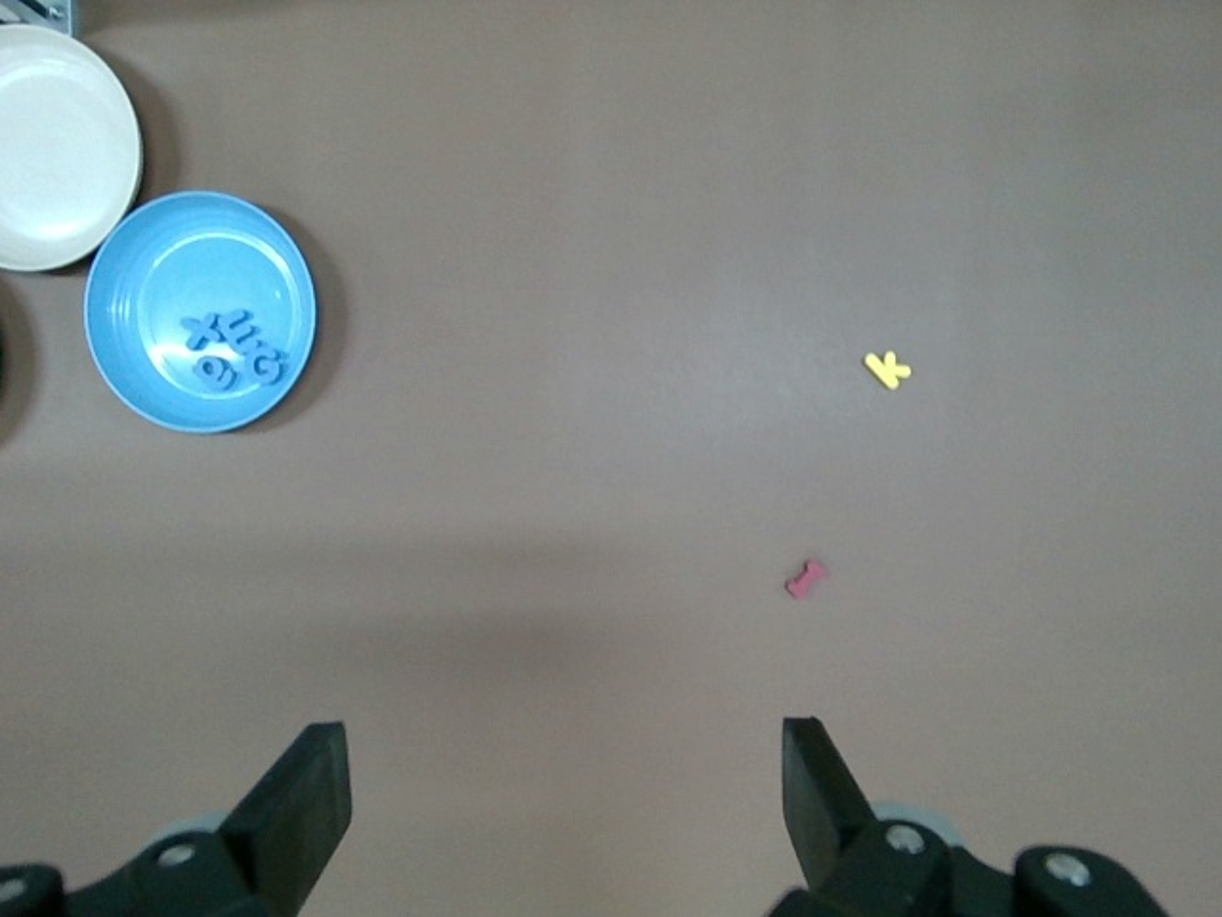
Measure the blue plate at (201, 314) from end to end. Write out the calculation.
Physical size ≈ 19.5 cm
Edge pixels: (117, 229), (283, 395)
Apparent size = √((283 - 117)² + (395 - 229)²) = 235 px
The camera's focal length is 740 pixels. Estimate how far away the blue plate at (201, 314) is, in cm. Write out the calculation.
Depth = focal length · physical size / apparent size = 740 · 19.5 / 235 = 61.4 cm
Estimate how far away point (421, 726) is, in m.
0.633
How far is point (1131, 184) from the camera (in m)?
0.584
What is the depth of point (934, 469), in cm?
60.1
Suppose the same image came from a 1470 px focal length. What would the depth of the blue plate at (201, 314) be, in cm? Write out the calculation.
Depth = focal length · physical size / apparent size = 1470 · 19.5 / 235 = 122.0 cm
